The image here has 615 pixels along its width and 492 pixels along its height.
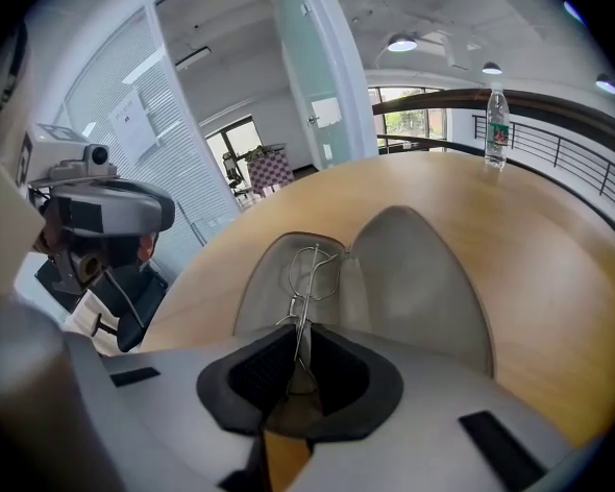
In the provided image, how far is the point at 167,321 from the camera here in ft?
0.57

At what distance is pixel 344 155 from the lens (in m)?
1.06

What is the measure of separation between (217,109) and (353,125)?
352.2cm

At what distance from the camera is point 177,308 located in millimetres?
192

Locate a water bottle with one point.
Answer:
(498, 126)

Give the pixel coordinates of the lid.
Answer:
(421, 279)

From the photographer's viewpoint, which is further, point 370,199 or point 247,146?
point 247,146

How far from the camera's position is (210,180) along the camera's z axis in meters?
0.92

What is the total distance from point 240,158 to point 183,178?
3307 millimetres

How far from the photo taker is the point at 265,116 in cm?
293.6

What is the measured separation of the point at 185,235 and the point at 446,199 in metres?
1.47

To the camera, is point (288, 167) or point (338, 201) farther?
point (288, 167)

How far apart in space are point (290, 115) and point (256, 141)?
1.01 m

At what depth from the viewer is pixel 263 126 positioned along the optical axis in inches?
121.69

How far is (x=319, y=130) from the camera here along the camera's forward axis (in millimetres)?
1372

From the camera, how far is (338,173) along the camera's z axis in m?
0.45

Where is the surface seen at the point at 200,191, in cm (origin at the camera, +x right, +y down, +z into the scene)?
(-74.4, -38.4, 94.4)

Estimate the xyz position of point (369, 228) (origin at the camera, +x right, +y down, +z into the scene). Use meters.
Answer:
(0.060, -0.017, 0.147)

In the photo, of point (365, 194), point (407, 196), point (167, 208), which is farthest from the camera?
point (365, 194)
